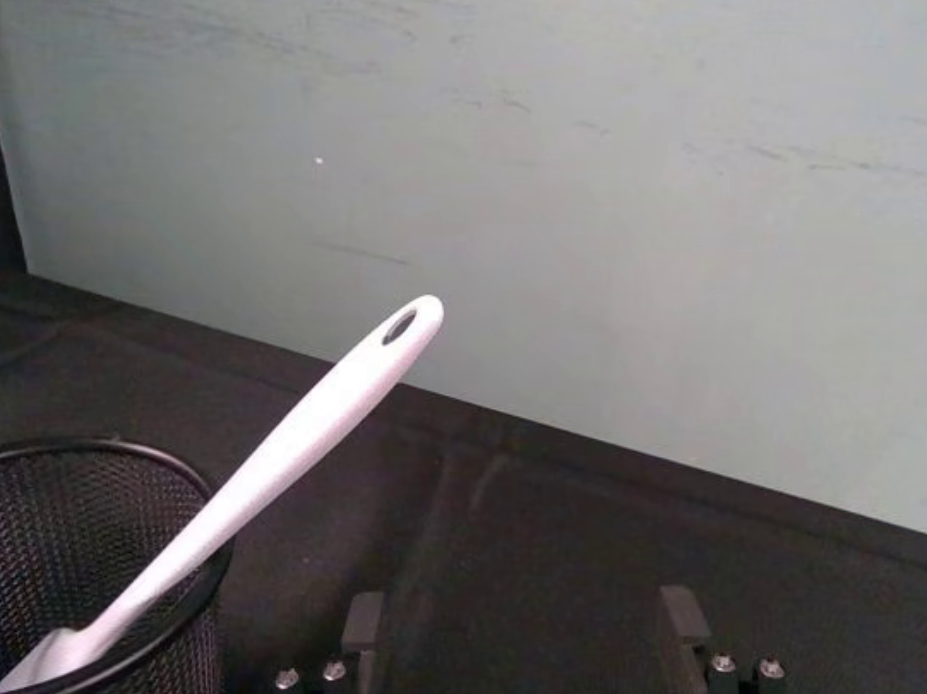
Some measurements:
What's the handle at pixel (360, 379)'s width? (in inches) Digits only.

0.5

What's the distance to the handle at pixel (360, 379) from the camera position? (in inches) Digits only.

6.1

